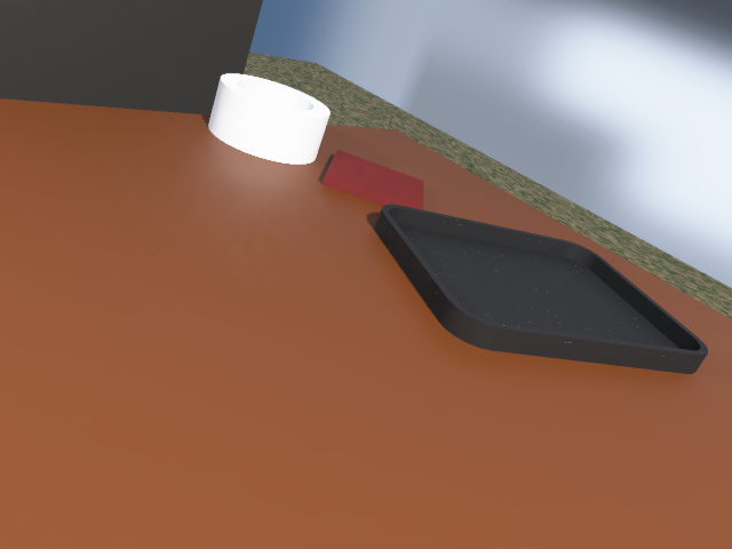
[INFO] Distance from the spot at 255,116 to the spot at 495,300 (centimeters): 28
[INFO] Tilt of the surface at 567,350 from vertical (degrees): 0
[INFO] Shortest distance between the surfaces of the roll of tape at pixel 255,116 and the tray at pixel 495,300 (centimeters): 12
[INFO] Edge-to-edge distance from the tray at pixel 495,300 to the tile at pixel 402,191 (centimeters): 2
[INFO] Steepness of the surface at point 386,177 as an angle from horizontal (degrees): 0
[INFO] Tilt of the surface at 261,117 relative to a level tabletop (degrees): 90
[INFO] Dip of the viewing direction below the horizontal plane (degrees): 24
